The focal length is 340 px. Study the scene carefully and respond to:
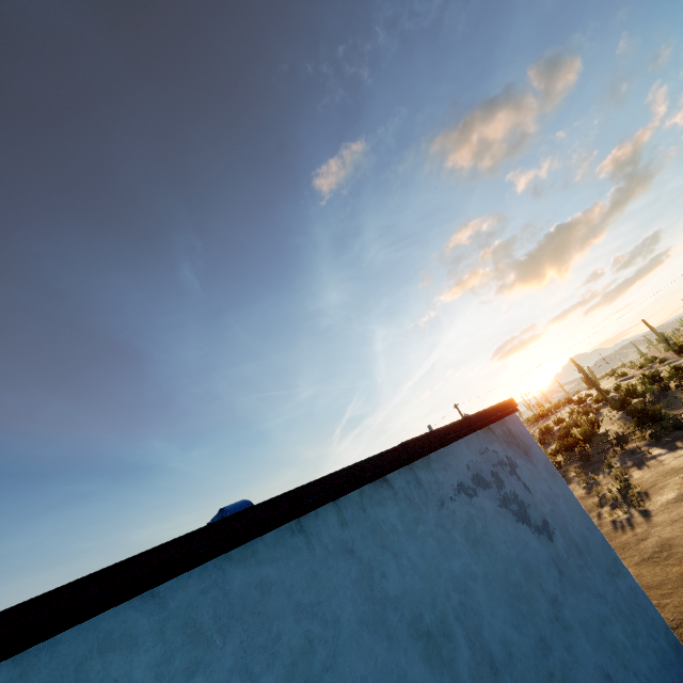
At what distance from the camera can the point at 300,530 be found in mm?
3324

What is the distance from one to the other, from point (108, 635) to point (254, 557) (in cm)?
107

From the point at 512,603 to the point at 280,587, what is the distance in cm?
284

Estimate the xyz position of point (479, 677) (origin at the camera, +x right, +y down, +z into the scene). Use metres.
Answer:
(1.34, 3.24, 3.30)

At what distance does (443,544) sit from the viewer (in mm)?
3979

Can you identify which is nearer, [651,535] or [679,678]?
[679,678]

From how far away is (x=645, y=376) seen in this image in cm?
4859

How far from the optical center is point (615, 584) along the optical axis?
16.1ft

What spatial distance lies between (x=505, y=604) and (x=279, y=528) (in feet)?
9.26

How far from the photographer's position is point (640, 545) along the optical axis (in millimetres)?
10461

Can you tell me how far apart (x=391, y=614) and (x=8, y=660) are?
2851mm

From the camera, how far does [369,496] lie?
153 inches

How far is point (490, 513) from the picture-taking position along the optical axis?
15.1 feet

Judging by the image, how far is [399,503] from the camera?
4.03 m

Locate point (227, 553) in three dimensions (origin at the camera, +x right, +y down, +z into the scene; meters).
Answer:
(-0.98, 1.82, 2.94)

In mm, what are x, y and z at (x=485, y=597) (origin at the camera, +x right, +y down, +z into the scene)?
(1611, 2868, 3832)

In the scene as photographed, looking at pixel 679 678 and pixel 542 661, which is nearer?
pixel 542 661

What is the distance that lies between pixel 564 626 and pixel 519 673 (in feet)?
3.35

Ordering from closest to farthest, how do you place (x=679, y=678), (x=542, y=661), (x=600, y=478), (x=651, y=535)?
(x=542, y=661), (x=679, y=678), (x=651, y=535), (x=600, y=478)

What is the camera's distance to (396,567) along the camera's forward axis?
11.7ft

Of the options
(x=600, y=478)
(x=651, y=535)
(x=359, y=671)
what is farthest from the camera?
(x=600, y=478)

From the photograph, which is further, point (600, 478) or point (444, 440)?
point (600, 478)

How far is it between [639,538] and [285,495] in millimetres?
13510
